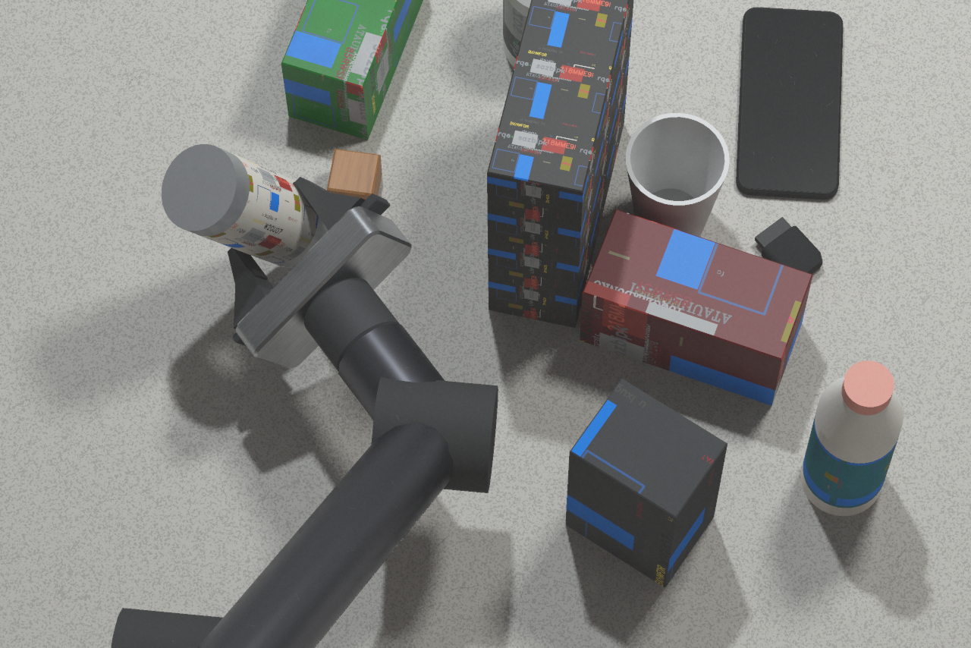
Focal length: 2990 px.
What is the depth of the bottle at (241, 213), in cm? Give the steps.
True size ≈ 5.3 cm
Endpoints: (228, 246), (261, 166)
Size in pixels = √((261 − 228)² + (246 − 166)²) = 87 px
Distance from the camera = focal length × true size / size in pixels = 2990 × 5.3 / 87 = 182.1 cm
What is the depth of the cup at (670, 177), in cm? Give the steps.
True size ≈ 7.2 cm
Endpoints: (656, 221), (691, 115)
Size in pixels = √((691 − 656)² + (221 − 115)²) = 112 px
Distance from the camera = focal length × true size / size in pixels = 2990 × 7.2 / 112 = 192.2 cm
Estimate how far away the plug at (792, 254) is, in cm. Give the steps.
True size ≈ 4.3 cm
Endpoints: (766, 228), (811, 273)
Size in pixels = √((811 − 766)² + (273 − 228)²) = 64 px
Distance from the camera = focal length × true size / size in pixels = 2990 × 4.3 / 64 = 200.9 cm
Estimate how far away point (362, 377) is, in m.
1.811
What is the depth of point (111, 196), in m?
2.000
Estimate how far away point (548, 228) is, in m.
1.831
